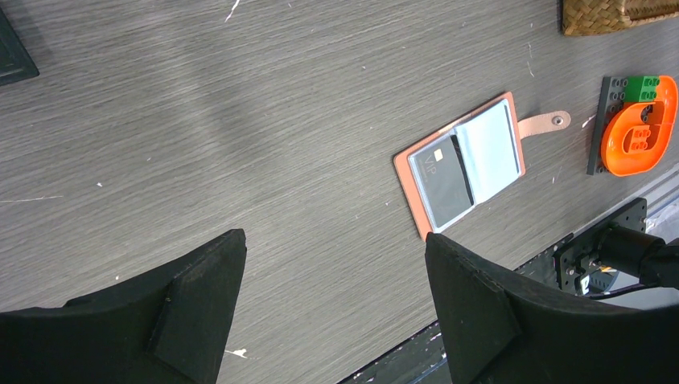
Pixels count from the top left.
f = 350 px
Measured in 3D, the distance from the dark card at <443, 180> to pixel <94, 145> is 303 mm.
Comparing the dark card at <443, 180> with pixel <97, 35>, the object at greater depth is the dark card at <443, 180>.
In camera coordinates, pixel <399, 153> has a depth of 337 mm.
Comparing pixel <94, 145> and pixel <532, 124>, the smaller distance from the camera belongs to pixel <94, 145>.
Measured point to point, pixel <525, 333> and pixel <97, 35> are 281 mm apart.
